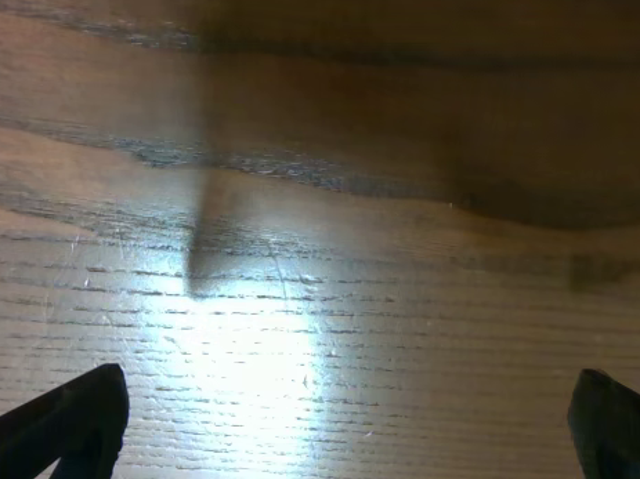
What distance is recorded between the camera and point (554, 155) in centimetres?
10.3

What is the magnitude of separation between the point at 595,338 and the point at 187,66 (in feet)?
0.41

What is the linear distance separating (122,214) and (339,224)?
2.11 inches

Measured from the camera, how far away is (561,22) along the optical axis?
0.303 ft

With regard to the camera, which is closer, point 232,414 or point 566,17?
point 566,17

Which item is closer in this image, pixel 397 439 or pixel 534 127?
pixel 534 127

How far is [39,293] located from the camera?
0.12 meters

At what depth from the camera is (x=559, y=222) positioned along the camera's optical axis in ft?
0.35

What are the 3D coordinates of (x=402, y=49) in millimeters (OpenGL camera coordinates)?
(18, 41, -96)

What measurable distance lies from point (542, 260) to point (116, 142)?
108 millimetres

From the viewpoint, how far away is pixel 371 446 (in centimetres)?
13.7

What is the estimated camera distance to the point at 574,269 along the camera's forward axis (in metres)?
0.11

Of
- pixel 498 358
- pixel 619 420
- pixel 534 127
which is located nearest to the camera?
pixel 619 420

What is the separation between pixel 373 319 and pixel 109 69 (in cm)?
8.7

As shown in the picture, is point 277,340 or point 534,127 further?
point 277,340

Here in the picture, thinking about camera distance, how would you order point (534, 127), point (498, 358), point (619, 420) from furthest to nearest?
point (498, 358), point (534, 127), point (619, 420)

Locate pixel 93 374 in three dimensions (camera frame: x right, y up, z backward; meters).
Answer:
(-0.043, -0.026, -0.088)

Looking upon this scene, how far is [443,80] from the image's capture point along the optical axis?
0.322 ft

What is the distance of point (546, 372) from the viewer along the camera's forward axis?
0.12 metres

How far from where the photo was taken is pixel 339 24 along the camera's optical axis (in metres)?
0.10

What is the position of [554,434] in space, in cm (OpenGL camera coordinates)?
(7.2, -6.0, -13.2)

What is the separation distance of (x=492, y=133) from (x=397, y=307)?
50mm
